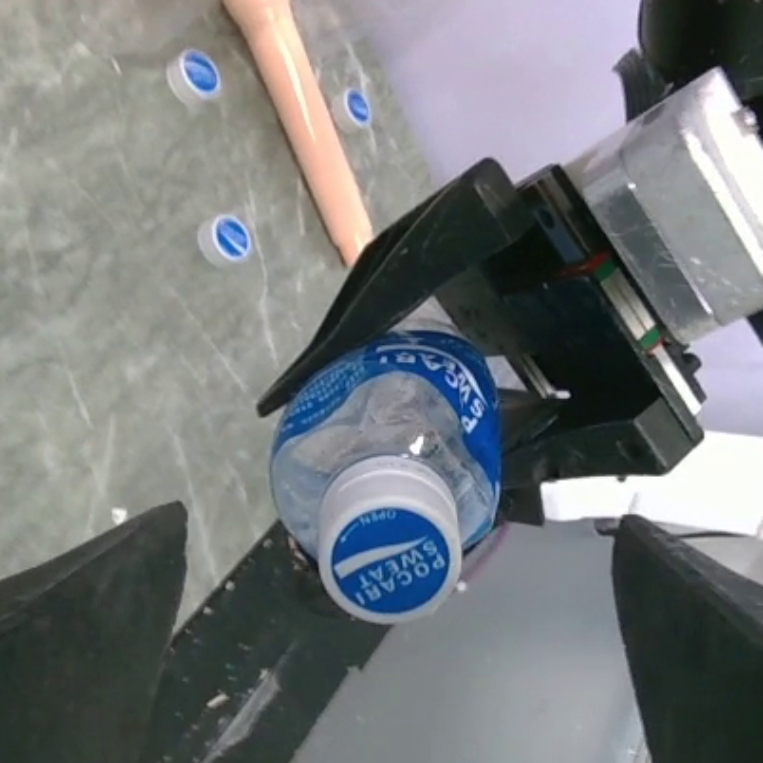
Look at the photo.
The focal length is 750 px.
To drag a cursor across this photo from the bottle cap at x=192, y=74 to the white cap at x=390, y=530, which way would you move the mouse, right or left?
[1] right
[2] left
=> 1
If crop_x is updated from the bottle cap at x=192, y=74's center x to the white cap at x=390, y=530's center x, does the crop move toward the left or right?
[1] left
[2] right
=> 2
If objects were handed over in order from the top of the image to the bottom, which of the bottle cap at x=192, y=74 or the white cap at x=390, y=530 would be handed over last?
[1] the white cap
[2] the bottle cap
=> 1
In a coordinate system for this image where y increases upward, would the bottle cap at x=192, y=74 get a higher y value than the white cap at x=390, y=530?
[1] no
[2] yes
=> 2
